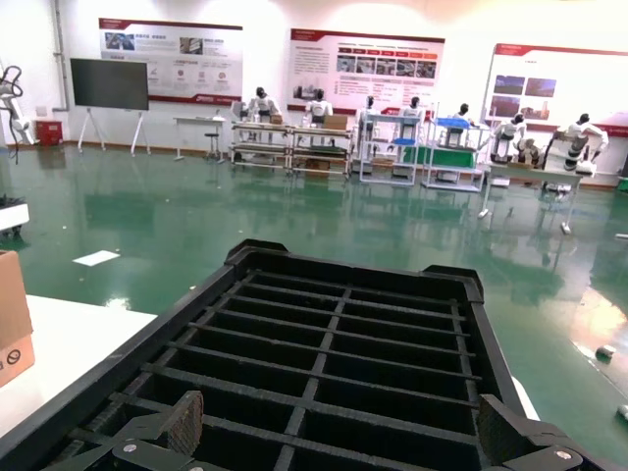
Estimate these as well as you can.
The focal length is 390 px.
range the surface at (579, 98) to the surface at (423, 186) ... 2885 mm
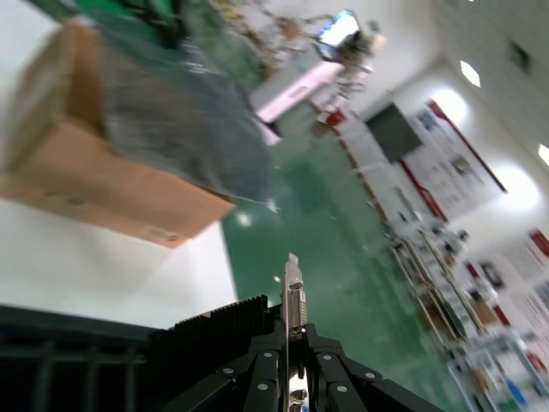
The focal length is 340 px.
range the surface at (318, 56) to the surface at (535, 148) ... 5578 mm
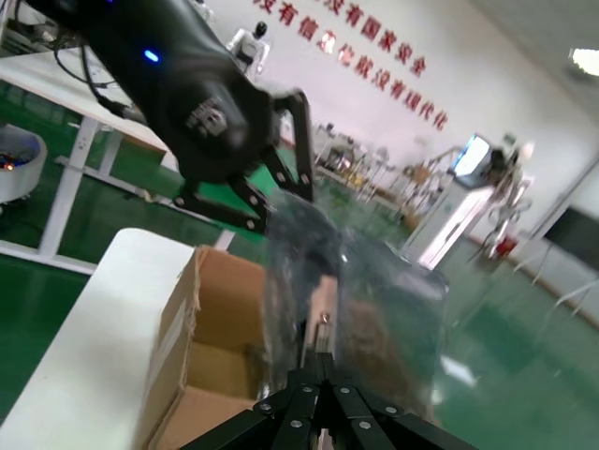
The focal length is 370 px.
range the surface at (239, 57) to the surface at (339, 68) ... 1660 mm
